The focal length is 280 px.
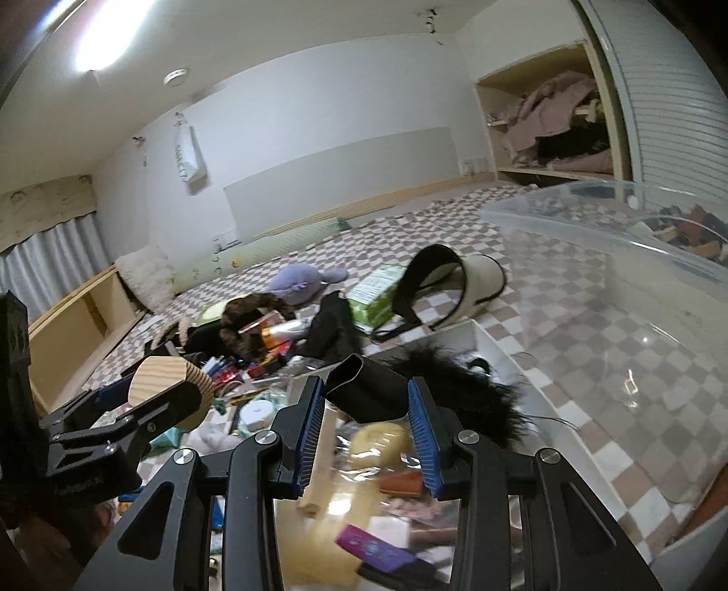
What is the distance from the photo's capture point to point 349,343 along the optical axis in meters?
0.451

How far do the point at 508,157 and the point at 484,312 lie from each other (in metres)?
1.262

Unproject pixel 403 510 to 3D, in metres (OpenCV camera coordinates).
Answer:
(0.030, 0.163, 0.190)

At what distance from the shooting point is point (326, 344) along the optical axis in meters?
0.462

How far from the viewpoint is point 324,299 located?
1.969 ft

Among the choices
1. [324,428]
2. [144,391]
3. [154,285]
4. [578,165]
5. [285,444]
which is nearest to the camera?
[285,444]

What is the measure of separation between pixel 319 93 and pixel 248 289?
0.959m

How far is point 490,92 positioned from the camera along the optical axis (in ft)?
3.416

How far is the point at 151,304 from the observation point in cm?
101.9

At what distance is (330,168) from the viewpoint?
3.899 feet

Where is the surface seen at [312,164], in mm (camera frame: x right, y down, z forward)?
(-252, -692, 1166)

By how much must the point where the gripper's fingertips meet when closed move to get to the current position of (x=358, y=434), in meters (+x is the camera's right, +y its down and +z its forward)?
(-0.009, 0.081, 0.126)

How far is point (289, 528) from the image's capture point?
0.651ft

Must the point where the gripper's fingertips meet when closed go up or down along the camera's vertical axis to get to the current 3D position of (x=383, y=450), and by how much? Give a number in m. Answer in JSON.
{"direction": "down", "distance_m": 0.085}

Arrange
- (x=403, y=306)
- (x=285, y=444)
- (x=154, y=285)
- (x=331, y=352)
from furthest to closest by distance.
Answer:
(x=154, y=285) → (x=403, y=306) → (x=331, y=352) → (x=285, y=444)

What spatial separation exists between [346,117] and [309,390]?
135.3 cm

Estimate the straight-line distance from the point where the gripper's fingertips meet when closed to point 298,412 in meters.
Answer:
0.045

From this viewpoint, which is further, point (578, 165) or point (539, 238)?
point (578, 165)

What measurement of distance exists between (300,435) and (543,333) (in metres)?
0.301

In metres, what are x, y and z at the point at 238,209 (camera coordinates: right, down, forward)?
(-0.625, -0.503, 1.200)

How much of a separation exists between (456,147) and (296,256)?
0.974 meters

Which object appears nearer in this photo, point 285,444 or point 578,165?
point 285,444

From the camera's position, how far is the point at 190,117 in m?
0.920

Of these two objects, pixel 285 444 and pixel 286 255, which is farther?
pixel 286 255

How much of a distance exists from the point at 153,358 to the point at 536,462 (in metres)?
0.231

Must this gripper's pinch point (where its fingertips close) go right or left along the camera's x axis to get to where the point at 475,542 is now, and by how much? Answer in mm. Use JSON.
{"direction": "right", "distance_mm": 21}

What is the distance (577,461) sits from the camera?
0.165 meters
